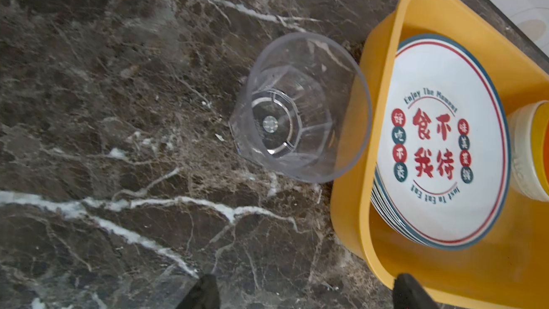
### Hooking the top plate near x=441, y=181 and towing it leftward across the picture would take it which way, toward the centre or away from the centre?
toward the centre

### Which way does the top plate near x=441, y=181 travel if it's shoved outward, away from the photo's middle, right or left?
right

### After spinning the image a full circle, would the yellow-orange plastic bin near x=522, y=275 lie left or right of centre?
right

